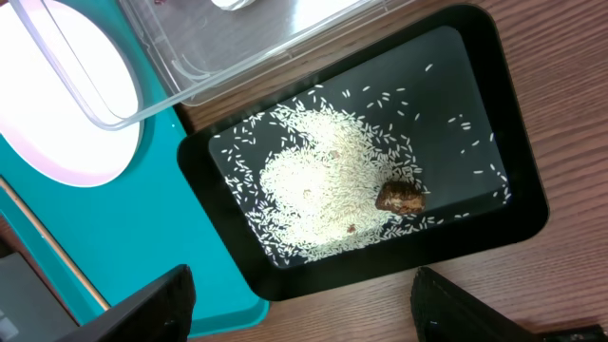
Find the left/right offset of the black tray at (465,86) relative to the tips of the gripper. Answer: right: 131 millimetres
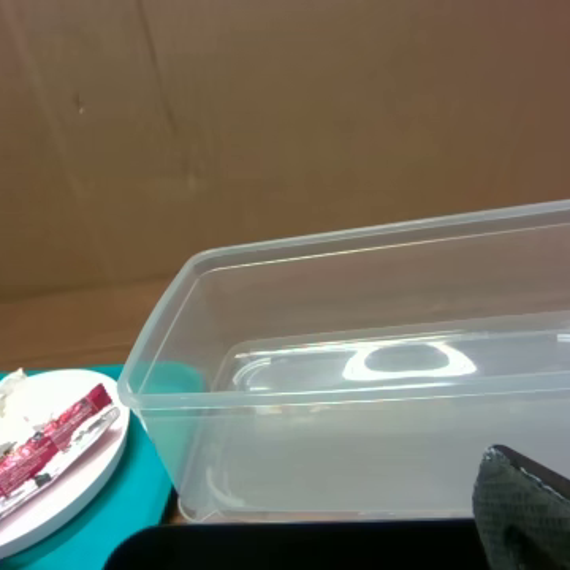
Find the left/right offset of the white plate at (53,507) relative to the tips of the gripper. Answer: left: 117 millimetres
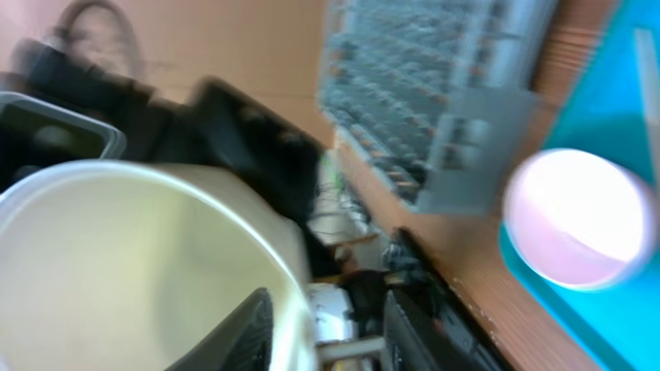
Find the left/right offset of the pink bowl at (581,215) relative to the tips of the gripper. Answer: right: 241 millimetres
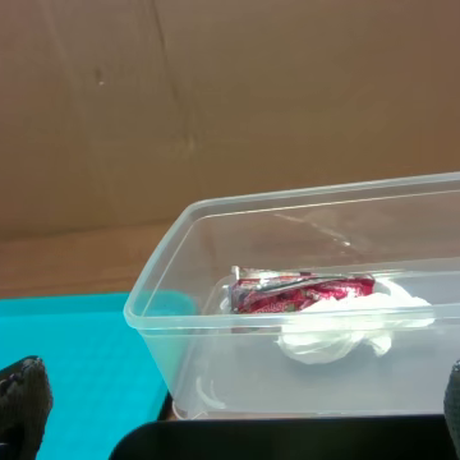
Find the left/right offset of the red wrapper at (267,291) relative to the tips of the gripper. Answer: right: 17 millimetres
